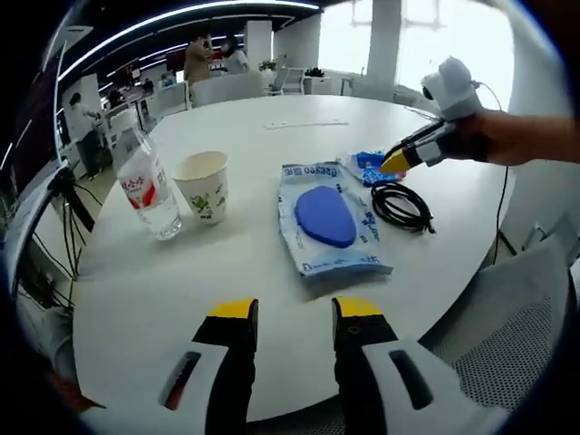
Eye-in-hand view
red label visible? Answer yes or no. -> Yes.
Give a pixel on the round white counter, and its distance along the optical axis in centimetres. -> (181, 299), 17 cm
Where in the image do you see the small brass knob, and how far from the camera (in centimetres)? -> I don't see any small brass knob in this image.
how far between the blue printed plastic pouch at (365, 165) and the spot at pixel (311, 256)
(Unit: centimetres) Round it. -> Estimated: 24 cm.
